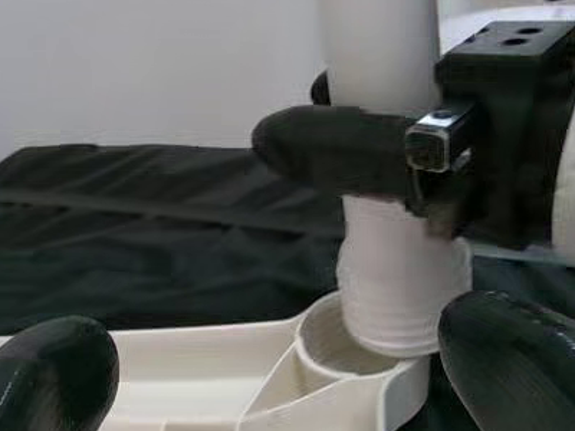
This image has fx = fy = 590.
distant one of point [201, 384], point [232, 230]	point [232, 230]
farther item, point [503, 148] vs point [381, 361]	point [381, 361]
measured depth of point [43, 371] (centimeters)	7.3
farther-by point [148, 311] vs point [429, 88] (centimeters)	13.3
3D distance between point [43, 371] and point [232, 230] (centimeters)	30.4
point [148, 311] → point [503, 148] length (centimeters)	21.6
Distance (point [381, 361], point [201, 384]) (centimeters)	7.7
